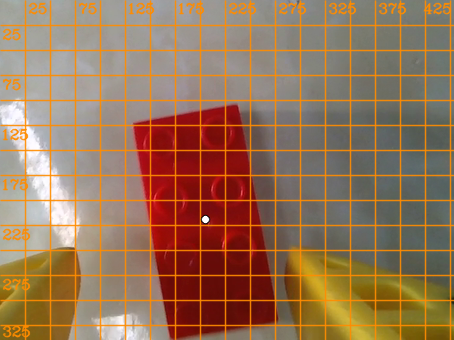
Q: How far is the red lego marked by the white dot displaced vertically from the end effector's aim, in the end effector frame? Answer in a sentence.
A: In the end effector frame, the vertical misalignment between the approach axis and the red lego marked by the white dot is 1.1 centimeters up.
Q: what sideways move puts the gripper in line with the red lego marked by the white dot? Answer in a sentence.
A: The TCP must translate sideways to align with the red lego marked by the white dot, by 0.6 centimeters right.
